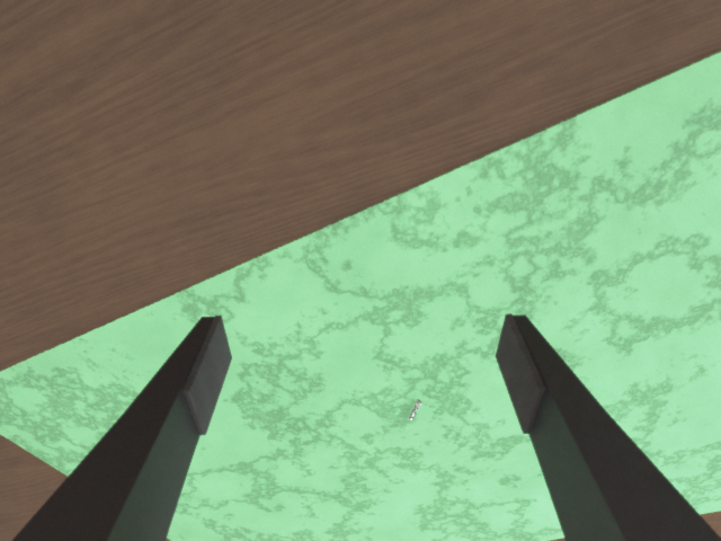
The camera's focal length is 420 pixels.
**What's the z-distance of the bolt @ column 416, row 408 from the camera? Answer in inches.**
Roughly 11.8 in

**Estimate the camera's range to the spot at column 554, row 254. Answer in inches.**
Roughly 8.9 in

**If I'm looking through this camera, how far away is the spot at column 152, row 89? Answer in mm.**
Roughly 187 mm

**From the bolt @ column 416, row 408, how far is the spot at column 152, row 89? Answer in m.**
Roughly 0.249 m

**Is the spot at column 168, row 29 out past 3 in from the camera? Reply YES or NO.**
YES

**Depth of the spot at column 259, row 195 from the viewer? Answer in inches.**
Roughly 8.4 in

